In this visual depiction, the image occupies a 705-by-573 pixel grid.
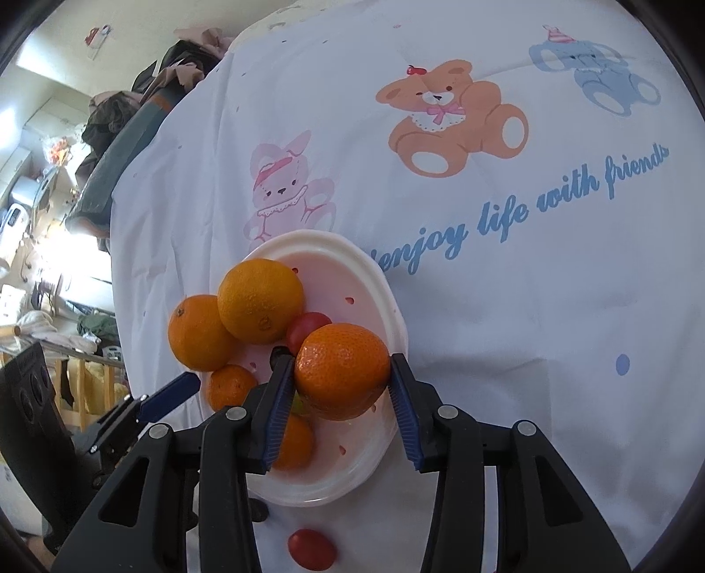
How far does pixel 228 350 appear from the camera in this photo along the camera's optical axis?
0.195 meters

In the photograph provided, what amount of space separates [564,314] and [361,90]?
0.835 ft

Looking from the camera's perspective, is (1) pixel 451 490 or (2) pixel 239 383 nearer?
(1) pixel 451 490

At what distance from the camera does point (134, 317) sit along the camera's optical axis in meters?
0.350

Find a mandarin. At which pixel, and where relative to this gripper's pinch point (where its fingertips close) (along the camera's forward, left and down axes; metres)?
(344, 370), offset (-0.031, 0.000, -0.008)

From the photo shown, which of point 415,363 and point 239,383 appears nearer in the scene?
point 415,363

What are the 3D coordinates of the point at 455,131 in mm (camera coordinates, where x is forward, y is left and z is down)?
(152, -79, -112)

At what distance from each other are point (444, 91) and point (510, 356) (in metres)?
0.200

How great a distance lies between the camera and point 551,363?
0.318 feet

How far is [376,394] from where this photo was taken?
0.340ft

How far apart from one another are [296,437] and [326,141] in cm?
24.1

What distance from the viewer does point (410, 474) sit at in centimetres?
12.2

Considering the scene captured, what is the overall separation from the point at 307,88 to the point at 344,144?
0.144 meters

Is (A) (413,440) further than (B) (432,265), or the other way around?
(B) (432,265)

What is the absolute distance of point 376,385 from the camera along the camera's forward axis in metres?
0.102

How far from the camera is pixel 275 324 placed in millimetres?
175

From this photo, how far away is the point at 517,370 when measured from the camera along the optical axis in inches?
4.19

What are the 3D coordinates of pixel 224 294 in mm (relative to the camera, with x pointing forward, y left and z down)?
(175, 81, 1)
